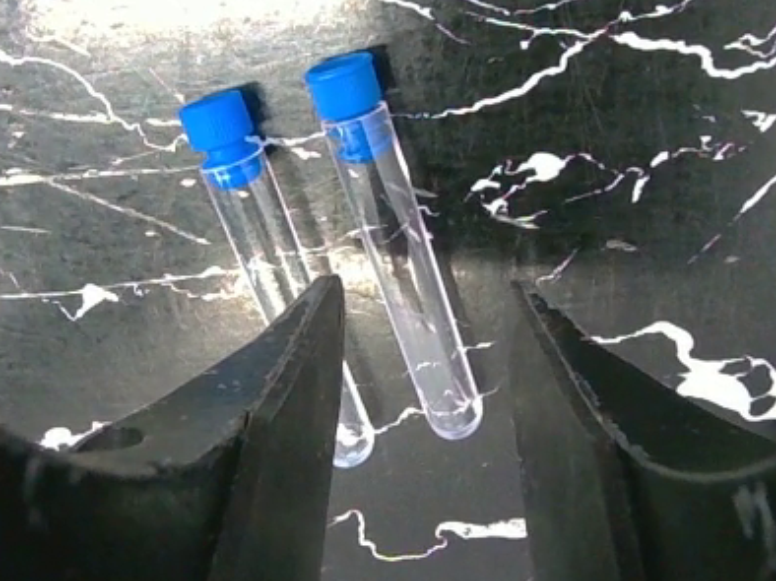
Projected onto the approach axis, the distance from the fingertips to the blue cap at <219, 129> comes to 2 cm.
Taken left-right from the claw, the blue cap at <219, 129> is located 4 cm to the left.
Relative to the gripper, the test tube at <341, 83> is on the left.
